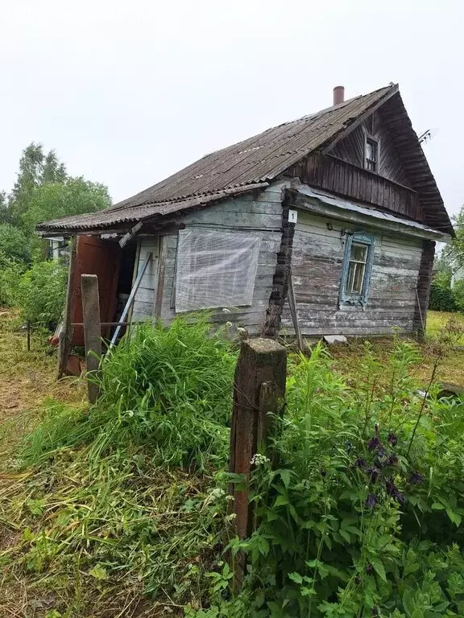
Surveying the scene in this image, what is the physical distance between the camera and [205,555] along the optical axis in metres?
1.97

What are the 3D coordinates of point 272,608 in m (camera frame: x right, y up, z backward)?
(0.16, -1.20, -1.44)

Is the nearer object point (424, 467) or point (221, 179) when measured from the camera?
point (424, 467)

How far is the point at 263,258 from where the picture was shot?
707 cm

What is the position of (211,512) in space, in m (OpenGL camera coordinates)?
(-0.12, -1.19, -2.12)

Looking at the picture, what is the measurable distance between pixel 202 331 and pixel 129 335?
40.4 inches

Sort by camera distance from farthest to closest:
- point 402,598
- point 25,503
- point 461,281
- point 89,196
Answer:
point 89,196 > point 461,281 > point 25,503 > point 402,598

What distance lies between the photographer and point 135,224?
5.50 meters

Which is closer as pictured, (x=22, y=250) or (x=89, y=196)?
(x=22, y=250)

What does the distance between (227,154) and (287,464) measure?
34.2 ft

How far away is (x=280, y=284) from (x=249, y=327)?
1.09 m

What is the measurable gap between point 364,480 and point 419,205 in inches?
429

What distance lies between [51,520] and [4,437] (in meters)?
1.41

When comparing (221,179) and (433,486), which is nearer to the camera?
(433,486)

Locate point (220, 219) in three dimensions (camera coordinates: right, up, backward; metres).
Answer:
(-0.20, 1.53, -6.18)

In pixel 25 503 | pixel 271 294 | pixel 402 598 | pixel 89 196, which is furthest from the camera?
pixel 89 196

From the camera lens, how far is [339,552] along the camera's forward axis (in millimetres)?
1523

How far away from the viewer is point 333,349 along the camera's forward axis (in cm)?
831

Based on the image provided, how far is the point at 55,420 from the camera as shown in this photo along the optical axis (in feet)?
10.3

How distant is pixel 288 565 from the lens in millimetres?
1526

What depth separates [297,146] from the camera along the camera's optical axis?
762 centimetres

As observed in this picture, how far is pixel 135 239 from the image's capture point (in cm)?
637

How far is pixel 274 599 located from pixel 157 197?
8475 millimetres
